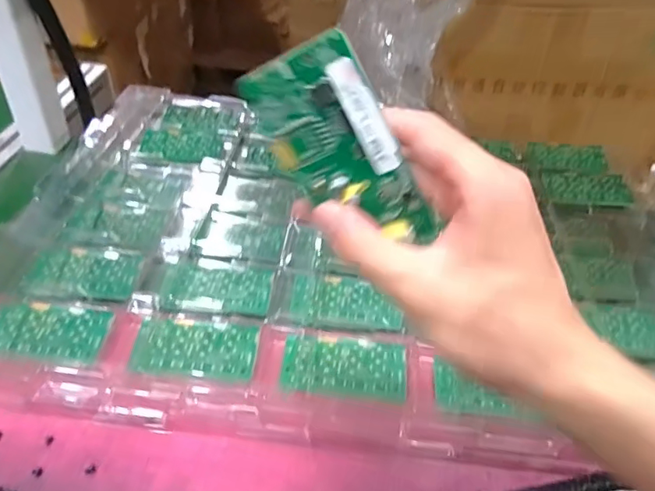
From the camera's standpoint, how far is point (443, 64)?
2.817ft

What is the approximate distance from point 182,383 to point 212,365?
26 mm

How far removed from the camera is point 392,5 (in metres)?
0.770

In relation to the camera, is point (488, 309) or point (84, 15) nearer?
point (488, 309)

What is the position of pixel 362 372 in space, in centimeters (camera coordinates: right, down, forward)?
(2.7, 9.6, 40.3)

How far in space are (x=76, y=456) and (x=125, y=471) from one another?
36mm

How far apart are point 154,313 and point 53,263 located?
117 millimetres

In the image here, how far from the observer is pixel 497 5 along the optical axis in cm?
81.4

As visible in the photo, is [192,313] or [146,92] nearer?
[192,313]

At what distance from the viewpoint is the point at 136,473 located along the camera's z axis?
0.342 meters

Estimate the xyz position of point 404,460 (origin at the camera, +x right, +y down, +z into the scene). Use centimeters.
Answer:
(5.1, 14.4, 35.4)

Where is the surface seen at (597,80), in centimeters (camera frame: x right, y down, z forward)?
(44.9, -27.4, 87.9)

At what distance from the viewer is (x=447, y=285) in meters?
0.202

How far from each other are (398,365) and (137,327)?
0.208 m

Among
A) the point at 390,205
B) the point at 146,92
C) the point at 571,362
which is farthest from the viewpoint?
the point at 146,92

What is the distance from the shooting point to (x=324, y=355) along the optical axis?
41.1 centimetres

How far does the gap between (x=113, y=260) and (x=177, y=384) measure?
151mm

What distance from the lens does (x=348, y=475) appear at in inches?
13.63

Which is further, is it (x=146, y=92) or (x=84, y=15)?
(x=84, y=15)

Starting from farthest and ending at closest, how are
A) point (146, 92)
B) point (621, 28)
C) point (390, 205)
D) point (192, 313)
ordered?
point (621, 28)
point (146, 92)
point (192, 313)
point (390, 205)

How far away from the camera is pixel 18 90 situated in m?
0.574

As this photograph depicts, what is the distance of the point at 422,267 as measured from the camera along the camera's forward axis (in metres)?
0.207

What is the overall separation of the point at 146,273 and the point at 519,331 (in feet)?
1.174
